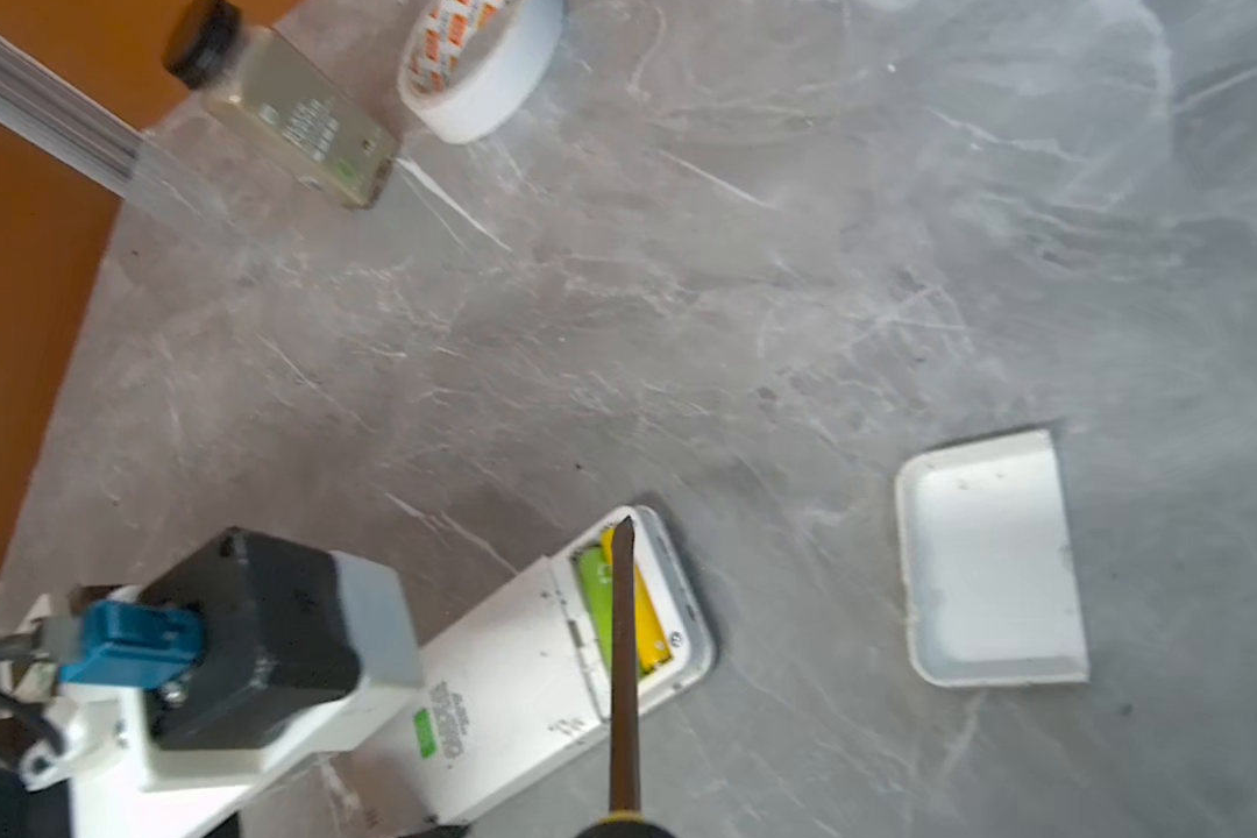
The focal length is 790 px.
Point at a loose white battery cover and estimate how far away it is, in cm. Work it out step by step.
Location: (992, 556)
Opposite edges: (970, 441), (1003, 687)
Size in the image = √((1003 − 970)² + (687 − 441)²) = 248 px
Actual size ≈ 5.7 cm
Distance from the camera = focal length × actual size / size in the image = 790 × 5.7 / 248 = 18.2 cm
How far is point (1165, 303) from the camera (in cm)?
19.0
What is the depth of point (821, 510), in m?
0.23
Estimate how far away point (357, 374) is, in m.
0.39
